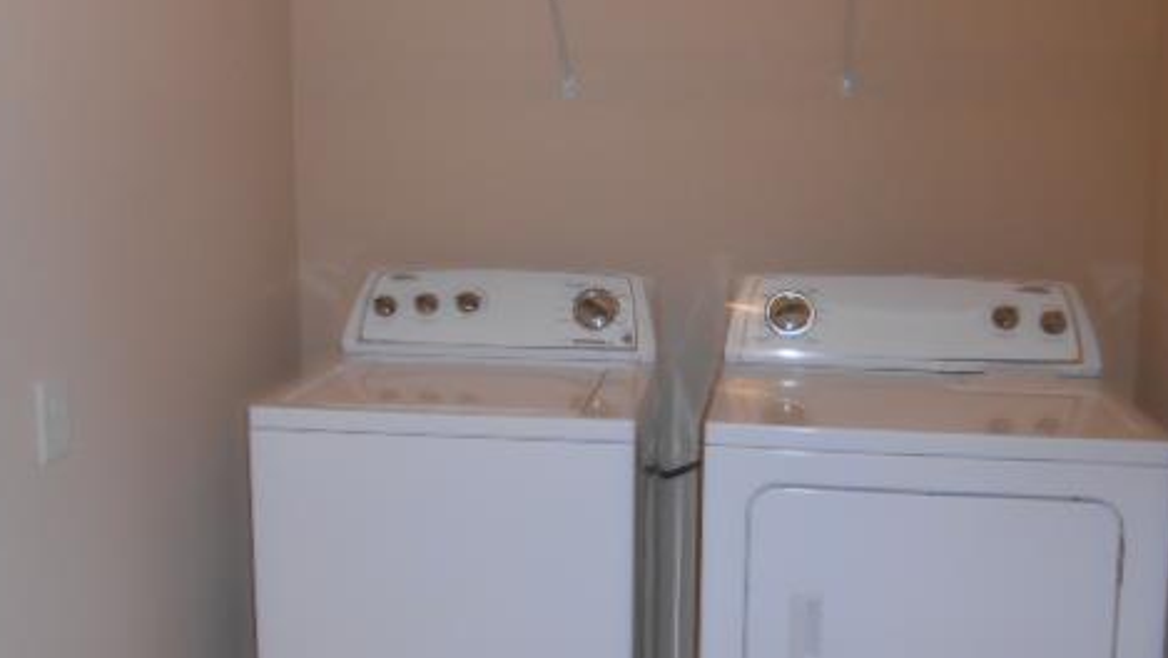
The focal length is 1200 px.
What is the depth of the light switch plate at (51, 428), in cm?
180.8
